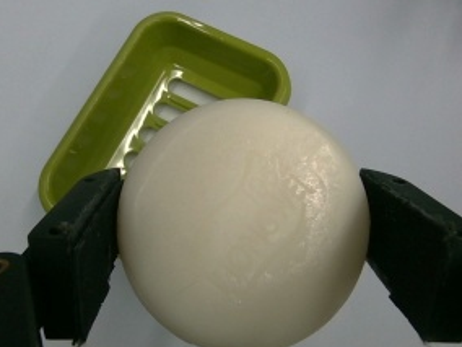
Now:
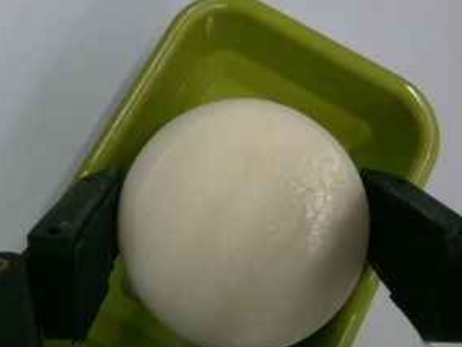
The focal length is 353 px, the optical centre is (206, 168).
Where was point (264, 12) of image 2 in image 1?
[187, 20]
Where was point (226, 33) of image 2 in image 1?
[168, 35]
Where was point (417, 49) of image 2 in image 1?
[302, 41]
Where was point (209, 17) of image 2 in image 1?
[155, 25]
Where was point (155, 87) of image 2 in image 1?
[124, 65]
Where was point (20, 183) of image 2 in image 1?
[46, 136]
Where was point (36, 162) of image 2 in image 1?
[56, 123]
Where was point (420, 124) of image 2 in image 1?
[279, 76]
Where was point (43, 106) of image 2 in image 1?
[59, 90]
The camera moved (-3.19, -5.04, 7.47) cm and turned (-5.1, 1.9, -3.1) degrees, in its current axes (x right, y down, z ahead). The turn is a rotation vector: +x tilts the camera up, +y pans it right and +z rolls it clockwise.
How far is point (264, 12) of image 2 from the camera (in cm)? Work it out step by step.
Match in image 1: (187, 20)
Lens distortion: small
With the camera's turn undone = (187, 20) rotated by (5.1, -1.9, 3.1) degrees = (183, -20)
Shift in x = 183 − 264 = -81 px
Pixels from centre = 183 − 206 = -23 px
Depth = (focal length × move right − pixels from centre × move ahead) ÷ shift = (353 × (-3.19) − (-23) × 7.47) ÷ (-81) = (-1126.07 − (-171.81)) ÷ (-81) = -954.26 ÷ (-81) = 11.8 cm
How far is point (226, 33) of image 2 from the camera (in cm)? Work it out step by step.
Match in image 1: (168, 35)
Lens distortion: small
With the camera's turn undone = (168, 35) rotated by (5.1, -1.9, 3.1) degrees = (163, -5)
Shift in x = 163 − 226 = -63 px
Pixels from centre = 163 − 206 = -43 px
Depth = (focal length × move right − pixels from centre × move ahead) ÷ shift = (353 × (-3.19) − (-43) × 7.47) ÷ (-63) = (-1126.07 − (-321.21)) ÷ (-63) = -804.86 ÷ (-63) = 12.8 cm
